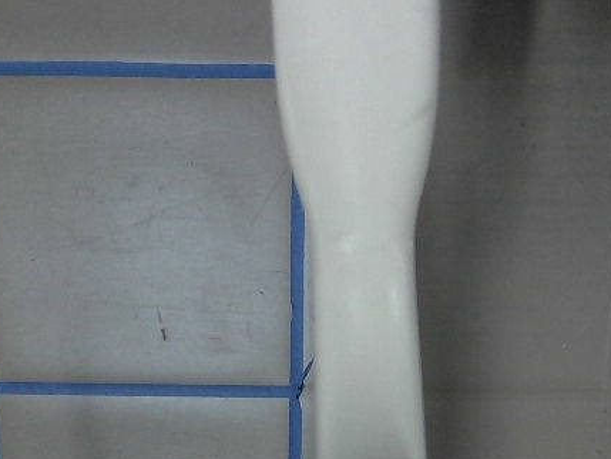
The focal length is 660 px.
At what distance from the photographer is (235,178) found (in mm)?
492

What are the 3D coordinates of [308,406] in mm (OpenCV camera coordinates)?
(2, 139, 511)

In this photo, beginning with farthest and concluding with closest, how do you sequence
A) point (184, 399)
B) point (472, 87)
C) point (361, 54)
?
point (184, 399), point (472, 87), point (361, 54)

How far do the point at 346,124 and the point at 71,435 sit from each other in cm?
46.0

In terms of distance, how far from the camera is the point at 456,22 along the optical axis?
1.552 ft

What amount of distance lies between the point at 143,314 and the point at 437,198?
0.787 ft

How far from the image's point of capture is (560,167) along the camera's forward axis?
48.1cm

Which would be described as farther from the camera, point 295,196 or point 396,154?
point 295,196

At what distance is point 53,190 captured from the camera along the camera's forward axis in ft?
1.64

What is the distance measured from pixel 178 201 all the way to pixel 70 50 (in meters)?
0.13

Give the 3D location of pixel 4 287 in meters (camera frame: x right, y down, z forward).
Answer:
(-0.229, 0.044, 0.509)

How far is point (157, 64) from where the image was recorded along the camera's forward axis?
19.09 inches

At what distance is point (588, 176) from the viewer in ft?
1.58

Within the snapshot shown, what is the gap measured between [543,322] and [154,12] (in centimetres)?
36.5

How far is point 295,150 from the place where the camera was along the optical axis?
0.16 m

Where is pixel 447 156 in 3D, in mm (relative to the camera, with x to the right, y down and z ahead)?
(104, -53, 484)

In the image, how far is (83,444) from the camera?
522mm

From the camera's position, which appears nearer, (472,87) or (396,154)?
(396,154)

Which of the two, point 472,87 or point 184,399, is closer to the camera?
point 472,87

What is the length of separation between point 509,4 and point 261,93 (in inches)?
7.27

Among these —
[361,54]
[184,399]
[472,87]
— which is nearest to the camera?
[361,54]

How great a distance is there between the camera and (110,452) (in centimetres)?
52.2

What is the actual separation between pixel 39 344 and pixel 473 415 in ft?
1.12
